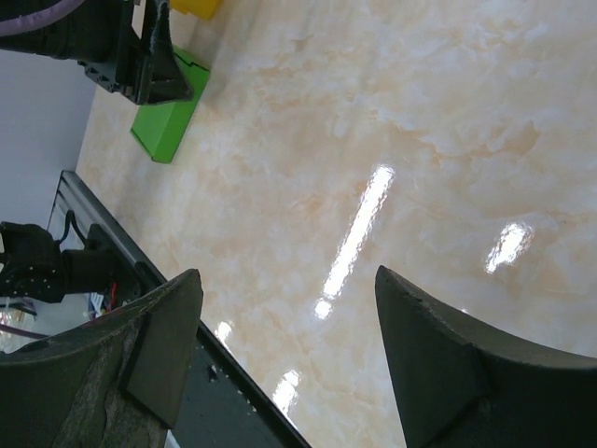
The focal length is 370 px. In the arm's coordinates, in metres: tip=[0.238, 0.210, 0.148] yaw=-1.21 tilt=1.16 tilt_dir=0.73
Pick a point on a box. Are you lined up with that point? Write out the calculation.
Box: pixel (168, 126)
Going straight down, the gripper lands at: (417, 279)
Error right in the image ≈ -0.288 m
Error up in the image ≈ 0.183 m
Image right, in the arm's axes = (cos(yaw), sin(yaw)) = (cos(-1.21), sin(-1.21)) = (0.353, -0.936)
Image up, in the arm's axes = (-sin(yaw), cos(yaw)) = (0.936, 0.353)
Move = error right · image right + error up · image up = -0.288 · (0.353, -0.936) + 0.183 · (0.936, 0.353) = (0.070, 0.334) m
Goal = tip + move = (0.238, 0.210) + (0.070, 0.334) = (0.308, 0.544) m
Distance to move = √(0.070² + 0.334²) = 0.341 m
Lined up (within 0.02 m)? 0.341 ≥ 0.02, so no
